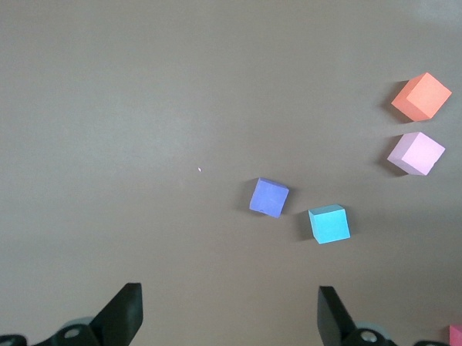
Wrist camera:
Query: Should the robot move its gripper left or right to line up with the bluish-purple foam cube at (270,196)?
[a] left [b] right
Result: b
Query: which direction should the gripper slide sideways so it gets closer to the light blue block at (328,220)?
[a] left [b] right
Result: b
